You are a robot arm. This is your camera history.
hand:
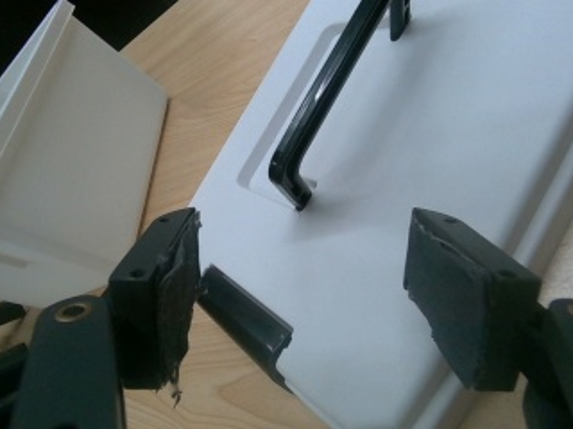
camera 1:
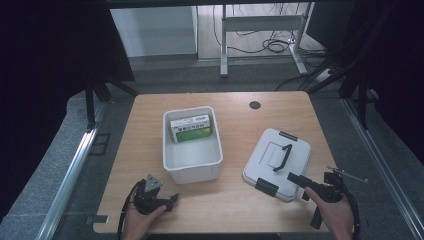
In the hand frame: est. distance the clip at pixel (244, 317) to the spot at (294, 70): 0.150 m
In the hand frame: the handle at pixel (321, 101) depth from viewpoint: 0.148 m
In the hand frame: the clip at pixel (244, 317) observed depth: 0.173 m
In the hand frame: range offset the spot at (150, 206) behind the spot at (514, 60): 0.188 m
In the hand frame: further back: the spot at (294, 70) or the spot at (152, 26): the spot at (152, 26)
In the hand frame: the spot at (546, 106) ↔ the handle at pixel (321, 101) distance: 0.076 m
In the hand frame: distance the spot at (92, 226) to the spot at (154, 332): 0.251 m
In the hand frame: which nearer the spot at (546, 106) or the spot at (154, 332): the spot at (154, 332)
